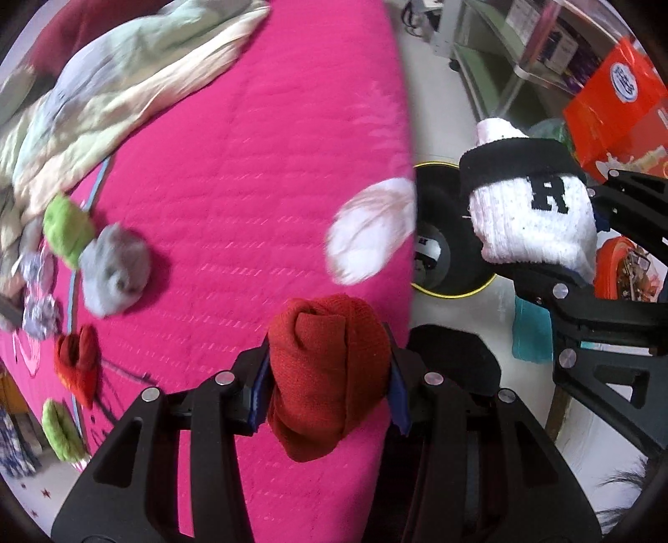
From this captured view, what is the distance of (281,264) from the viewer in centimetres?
16.1

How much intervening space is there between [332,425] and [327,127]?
0.191m

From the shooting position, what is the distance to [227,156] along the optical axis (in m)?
0.176

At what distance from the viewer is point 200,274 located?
16.2cm

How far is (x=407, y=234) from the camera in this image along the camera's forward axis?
18.6 centimetres

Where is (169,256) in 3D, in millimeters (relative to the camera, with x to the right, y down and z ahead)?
(-118, -7, 167)

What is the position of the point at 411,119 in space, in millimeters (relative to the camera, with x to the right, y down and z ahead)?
(265, -464, 689)

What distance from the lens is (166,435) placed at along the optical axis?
0.052 metres

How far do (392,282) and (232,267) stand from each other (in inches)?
4.23

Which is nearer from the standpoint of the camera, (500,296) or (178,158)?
(178,158)

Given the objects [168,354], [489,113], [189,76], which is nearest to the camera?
[168,354]

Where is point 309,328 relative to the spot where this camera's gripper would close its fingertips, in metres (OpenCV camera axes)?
(-0.005, -0.016, -0.053)

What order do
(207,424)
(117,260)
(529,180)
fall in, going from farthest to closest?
(117,260), (529,180), (207,424)

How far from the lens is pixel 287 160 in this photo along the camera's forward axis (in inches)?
6.81

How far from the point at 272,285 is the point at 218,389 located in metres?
0.096

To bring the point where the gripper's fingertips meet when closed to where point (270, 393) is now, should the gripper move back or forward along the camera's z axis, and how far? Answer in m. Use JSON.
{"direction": "back", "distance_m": 0.046}

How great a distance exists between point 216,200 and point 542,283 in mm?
200

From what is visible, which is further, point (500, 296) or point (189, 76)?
point (500, 296)

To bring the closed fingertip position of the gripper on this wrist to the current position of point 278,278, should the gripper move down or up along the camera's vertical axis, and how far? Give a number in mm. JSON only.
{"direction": "up", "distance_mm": 27}

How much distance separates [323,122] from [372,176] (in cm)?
5.9

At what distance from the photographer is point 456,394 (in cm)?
6.5

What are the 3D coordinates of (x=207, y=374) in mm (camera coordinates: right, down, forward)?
(-81, 73, 149)

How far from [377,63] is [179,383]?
33.7 centimetres

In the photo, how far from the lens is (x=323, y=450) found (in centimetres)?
8.5

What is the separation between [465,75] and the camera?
0.592 meters

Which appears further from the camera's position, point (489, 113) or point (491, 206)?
point (489, 113)

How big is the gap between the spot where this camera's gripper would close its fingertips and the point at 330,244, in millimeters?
59
